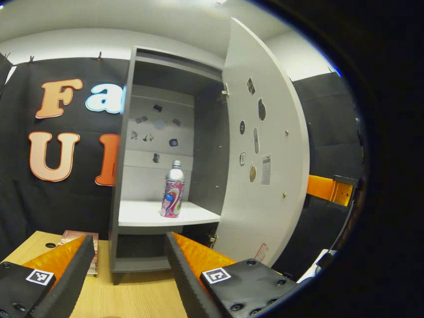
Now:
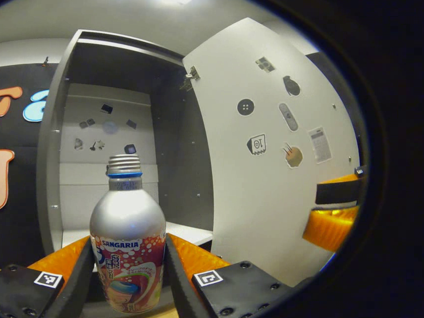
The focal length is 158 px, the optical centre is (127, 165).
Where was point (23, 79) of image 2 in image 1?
[81, 72]
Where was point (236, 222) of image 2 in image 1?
[232, 210]
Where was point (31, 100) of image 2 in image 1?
[92, 92]
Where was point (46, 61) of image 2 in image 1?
[100, 56]
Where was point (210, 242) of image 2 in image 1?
[217, 223]
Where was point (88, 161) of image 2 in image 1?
[140, 149]
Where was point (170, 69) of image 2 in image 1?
[211, 82]
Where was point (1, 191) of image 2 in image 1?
[65, 166]
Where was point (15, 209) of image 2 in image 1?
[76, 181]
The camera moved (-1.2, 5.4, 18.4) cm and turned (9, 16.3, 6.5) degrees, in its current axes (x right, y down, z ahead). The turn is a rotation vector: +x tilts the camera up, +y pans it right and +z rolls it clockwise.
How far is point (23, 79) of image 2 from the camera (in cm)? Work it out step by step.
Same point in image 1: (81, 72)
Lens distortion: too large to triangulate
Depth by eye: about 67.9 cm
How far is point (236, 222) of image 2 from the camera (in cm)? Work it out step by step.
Same point in image 1: (232, 210)
Lens distortion: too large to triangulate
Depth by eye: about 26.5 cm
